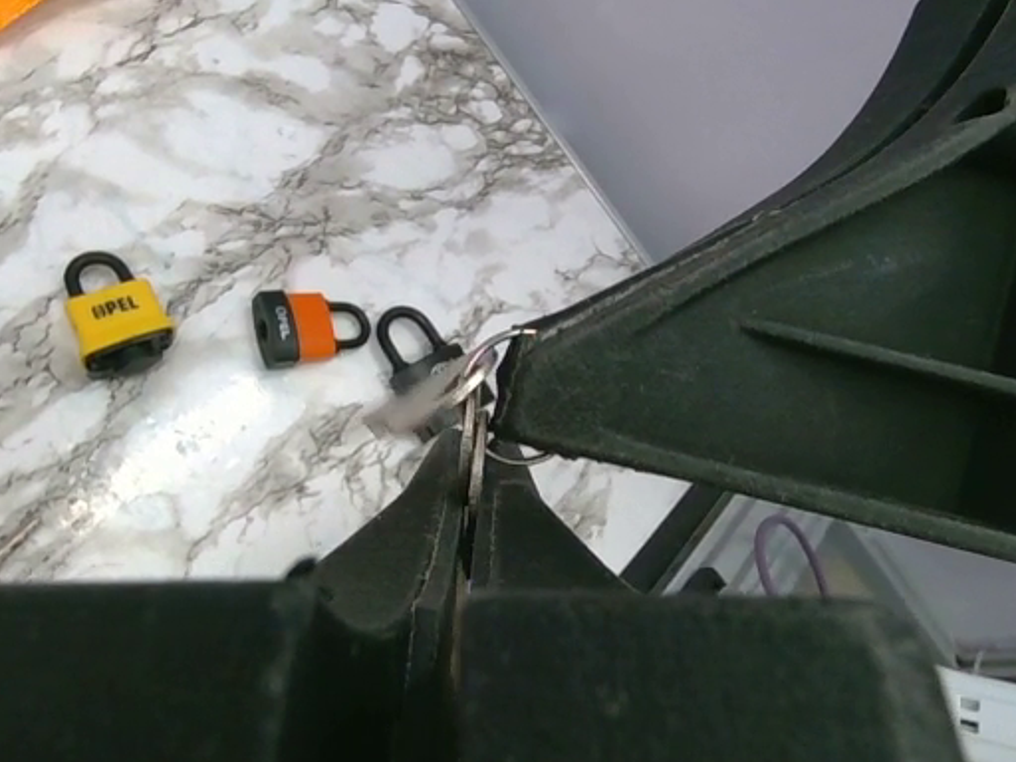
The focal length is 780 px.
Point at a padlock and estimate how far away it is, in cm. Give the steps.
Pixel: (122, 326)
Edges: (99, 252), (136, 372)
Size in pixels = √((136 - 99)² + (372 - 252)²) = 126 px
Real size ≈ 7.2 cm
Depth = focal length · real size / size in pixels = 780 · 7.2 / 126 = 44.6 cm
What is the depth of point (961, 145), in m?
0.108
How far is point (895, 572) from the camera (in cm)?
71.9
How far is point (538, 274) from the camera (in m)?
0.611
